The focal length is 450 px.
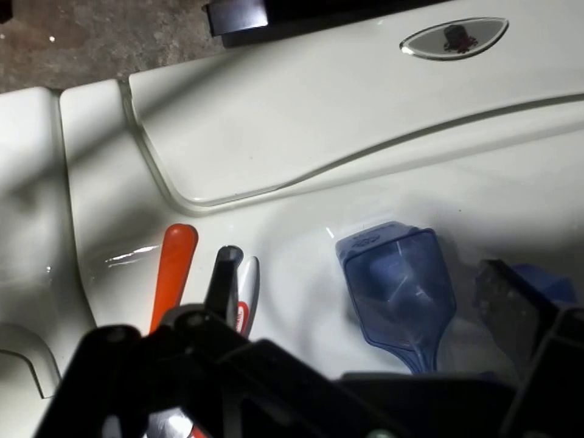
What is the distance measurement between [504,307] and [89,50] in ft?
3.993

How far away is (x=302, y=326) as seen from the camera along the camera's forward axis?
37.2cm

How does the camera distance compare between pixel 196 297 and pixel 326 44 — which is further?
pixel 326 44

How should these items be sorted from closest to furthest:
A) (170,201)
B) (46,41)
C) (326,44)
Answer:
(170,201), (326,44), (46,41)

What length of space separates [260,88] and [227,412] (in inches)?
12.69

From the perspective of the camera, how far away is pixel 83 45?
111.1cm

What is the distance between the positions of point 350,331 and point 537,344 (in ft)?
0.844

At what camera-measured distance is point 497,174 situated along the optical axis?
0.365 meters

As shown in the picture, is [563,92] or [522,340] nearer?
[522,340]

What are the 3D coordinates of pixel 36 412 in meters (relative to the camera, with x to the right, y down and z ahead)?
(-0.204, 0.155, 0.348)

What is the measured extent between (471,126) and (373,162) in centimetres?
8.7

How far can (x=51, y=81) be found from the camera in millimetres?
1116

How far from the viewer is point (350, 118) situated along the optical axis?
0.372 metres

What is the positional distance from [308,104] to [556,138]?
201 mm

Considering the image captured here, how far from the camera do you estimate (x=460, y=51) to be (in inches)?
15.28

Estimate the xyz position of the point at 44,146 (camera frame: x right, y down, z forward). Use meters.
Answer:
(-0.204, -0.060, 0.362)

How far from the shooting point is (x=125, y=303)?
35.4 centimetres

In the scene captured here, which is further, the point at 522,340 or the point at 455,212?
the point at 455,212

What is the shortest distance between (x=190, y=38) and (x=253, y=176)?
926 mm

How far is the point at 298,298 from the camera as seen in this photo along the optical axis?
36.6cm

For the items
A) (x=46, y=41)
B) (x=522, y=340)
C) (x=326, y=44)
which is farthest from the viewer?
(x=46, y=41)

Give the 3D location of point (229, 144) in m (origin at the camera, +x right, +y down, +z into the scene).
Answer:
(-0.052, -0.062, 0.368)

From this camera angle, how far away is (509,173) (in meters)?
0.365
